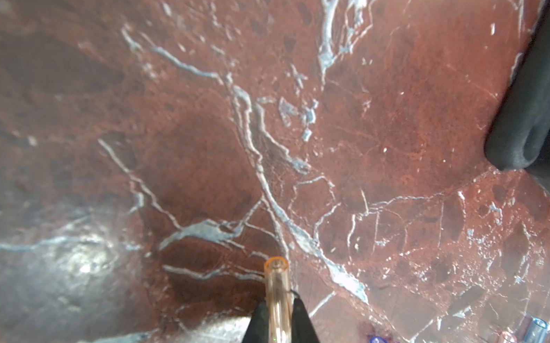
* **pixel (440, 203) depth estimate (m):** 0.124
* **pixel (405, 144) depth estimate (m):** 0.109
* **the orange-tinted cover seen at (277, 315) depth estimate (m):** 0.095
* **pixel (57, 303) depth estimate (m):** 0.073
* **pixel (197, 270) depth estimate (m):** 0.086
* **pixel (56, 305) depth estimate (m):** 0.073
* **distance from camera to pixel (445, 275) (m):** 0.138
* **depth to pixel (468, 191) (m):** 0.130
